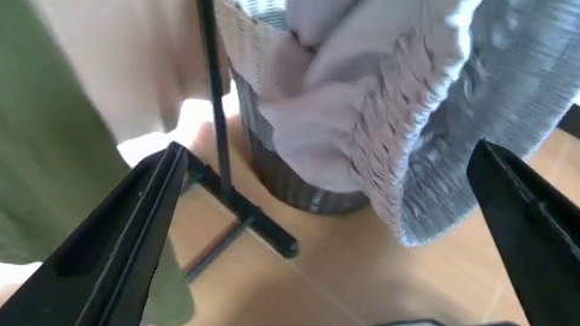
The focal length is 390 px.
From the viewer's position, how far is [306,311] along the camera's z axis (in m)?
0.731

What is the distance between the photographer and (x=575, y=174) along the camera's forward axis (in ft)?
3.284

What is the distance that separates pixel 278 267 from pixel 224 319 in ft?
0.459

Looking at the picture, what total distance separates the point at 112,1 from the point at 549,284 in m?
0.638

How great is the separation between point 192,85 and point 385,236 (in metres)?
0.517

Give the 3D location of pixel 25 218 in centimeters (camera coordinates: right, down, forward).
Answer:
(-15.3, 3.2, 22.6)

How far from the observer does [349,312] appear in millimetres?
740

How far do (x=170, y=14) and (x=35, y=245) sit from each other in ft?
1.688

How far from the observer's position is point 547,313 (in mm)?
110

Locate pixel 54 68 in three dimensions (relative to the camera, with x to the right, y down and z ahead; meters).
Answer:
(-0.096, -0.038, 0.161)

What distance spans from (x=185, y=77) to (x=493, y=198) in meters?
0.725

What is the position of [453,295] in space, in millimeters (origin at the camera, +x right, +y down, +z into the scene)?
(334, 270, 782)

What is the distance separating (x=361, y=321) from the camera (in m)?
0.733

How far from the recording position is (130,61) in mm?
668

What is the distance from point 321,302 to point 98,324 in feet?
2.298

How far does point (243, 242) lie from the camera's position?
787mm

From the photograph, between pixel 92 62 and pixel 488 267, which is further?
pixel 488 267

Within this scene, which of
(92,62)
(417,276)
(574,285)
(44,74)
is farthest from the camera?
(417,276)

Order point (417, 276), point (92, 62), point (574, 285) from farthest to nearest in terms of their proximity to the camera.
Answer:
point (417, 276)
point (92, 62)
point (574, 285)

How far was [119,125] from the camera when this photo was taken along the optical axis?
74.5 centimetres

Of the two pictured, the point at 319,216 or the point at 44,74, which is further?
the point at 319,216

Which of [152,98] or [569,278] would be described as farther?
[152,98]

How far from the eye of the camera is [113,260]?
100mm
